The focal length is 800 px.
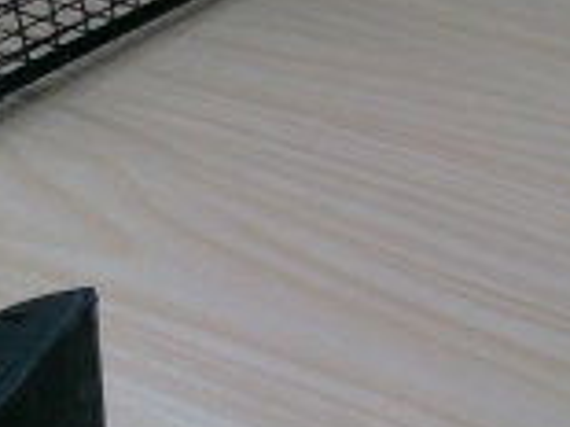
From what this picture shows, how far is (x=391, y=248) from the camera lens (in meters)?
0.200

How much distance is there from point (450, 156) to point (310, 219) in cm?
5.5

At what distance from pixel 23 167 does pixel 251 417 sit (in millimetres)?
103

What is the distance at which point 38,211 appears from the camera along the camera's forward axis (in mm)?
203

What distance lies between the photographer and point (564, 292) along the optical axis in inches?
7.50

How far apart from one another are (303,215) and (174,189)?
35mm

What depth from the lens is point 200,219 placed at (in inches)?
8.06

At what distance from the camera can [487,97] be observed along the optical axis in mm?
269

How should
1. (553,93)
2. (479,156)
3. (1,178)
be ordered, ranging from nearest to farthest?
(1,178), (479,156), (553,93)

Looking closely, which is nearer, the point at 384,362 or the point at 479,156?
the point at 384,362

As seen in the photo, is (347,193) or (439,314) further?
(347,193)

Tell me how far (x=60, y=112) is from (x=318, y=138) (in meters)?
0.076

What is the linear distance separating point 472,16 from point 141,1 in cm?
12.9

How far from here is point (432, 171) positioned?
230 millimetres

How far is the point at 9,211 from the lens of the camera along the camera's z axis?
0.203 meters

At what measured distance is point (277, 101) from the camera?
256 millimetres

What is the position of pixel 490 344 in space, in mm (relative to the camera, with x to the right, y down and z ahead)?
(46, 29, 175)

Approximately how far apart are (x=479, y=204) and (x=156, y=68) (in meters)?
0.116

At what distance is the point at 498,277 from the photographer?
0.634ft

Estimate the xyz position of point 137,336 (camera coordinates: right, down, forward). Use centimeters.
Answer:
(-3.1, 2.6, 17.1)

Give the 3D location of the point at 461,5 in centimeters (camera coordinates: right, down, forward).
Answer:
(7.3, -8.5, 33.1)

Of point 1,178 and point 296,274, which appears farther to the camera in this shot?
point 1,178

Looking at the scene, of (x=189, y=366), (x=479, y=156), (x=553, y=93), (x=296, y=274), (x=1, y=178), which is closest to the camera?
(x=189, y=366)
